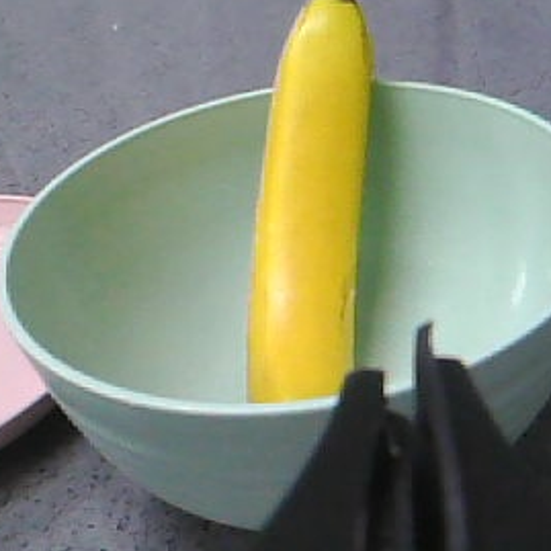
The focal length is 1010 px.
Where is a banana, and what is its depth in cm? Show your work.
Position in the image: (310, 191)
Opposite edges: (261, 191), (361, 198)
Size in pixels = sqrt((361 - 261)^2 + (198 - 191)^2) = 100 px
True size: about 3.8 cm
Depth = focal length * true size / size in pixels = 1010 * 3.8 / 100 = 38.4 cm
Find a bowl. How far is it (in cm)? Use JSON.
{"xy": [123, 273], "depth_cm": 38.7}
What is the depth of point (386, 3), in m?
0.785
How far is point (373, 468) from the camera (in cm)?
9.0
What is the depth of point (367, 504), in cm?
8.4
